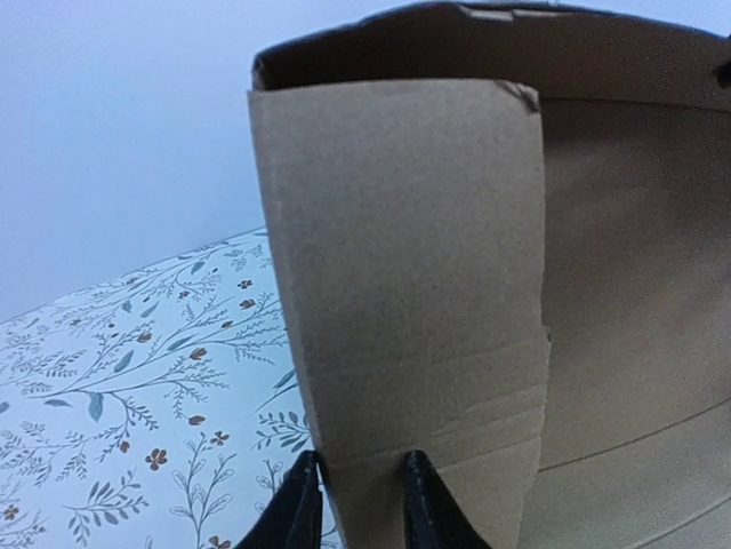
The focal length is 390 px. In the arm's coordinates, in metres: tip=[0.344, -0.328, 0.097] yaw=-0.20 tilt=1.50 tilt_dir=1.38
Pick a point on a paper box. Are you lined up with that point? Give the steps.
Paper box: at (425, 185)
Where the gripper would land if lowered straight down: (363, 470)
Offset right in the picture ≈ 0.020 m
Offset up in the picture ≈ 0.016 m
Picture right, in the arm's axes = (cos(yaw), sin(yaw)) = (cos(-0.20), sin(-0.20)) = (0.980, -0.199)
Picture up, in the arm's axes = (-sin(yaw), cos(yaw)) = (0.199, 0.980)
Move = offset right × picture right + offset up × picture up = 0.020 × (0.980, -0.199) + 0.016 × (0.199, 0.980) = (0.023, 0.012) m
New position = tip + move = (0.344, -0.328) + (0.023, 0.012) = (0.367, -0.316) m
Distance to move = √(0.023² + 0.012²) = 0.026 m
Lined up (within 0.02 m)? 0.026 ≥ 0.02, so no
